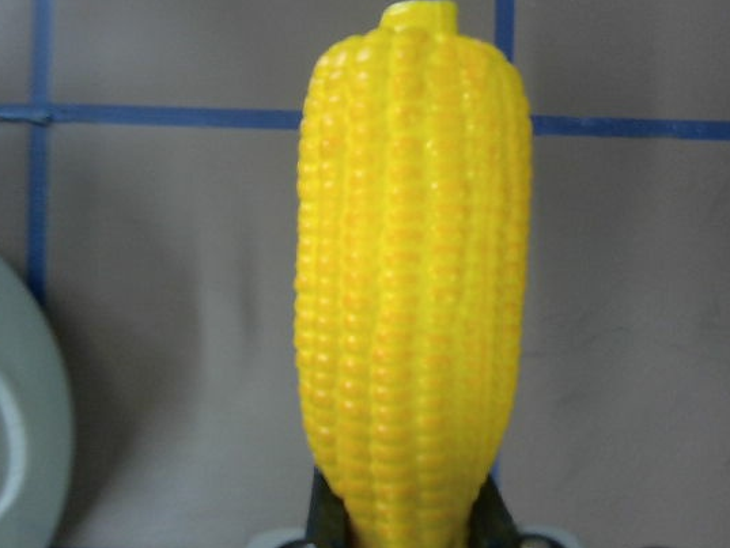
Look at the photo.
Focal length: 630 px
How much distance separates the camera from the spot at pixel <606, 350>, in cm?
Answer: 32.7 centimetres
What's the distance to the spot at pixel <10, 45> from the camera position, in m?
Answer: 0.327 metres
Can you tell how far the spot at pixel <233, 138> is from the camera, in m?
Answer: 0.327 metres
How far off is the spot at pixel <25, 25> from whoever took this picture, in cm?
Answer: 32.7 centimetres
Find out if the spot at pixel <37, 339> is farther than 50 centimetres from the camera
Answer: no
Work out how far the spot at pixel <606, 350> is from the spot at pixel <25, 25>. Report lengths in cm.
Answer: 34.7 centimetres
